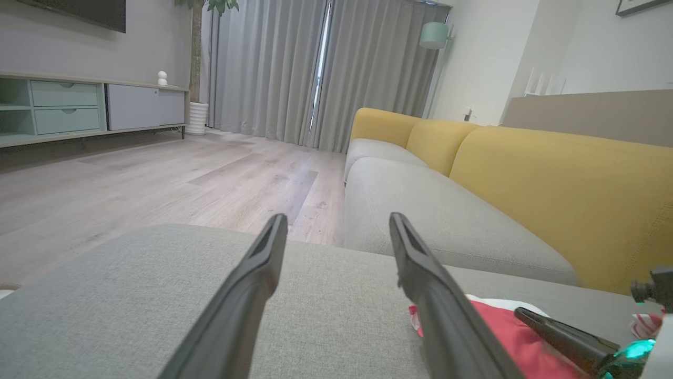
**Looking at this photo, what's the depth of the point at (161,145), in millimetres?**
It's roughly 2268 millimetres from the lens.

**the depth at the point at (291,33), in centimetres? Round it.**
Maybe 323 centimetres.

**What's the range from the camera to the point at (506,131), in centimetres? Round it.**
That's 120 centimetres.

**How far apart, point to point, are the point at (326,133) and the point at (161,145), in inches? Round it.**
Close to 79 inches.

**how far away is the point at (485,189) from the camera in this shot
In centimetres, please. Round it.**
Looks like 119 centimetres.

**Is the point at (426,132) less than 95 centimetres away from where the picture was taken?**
no

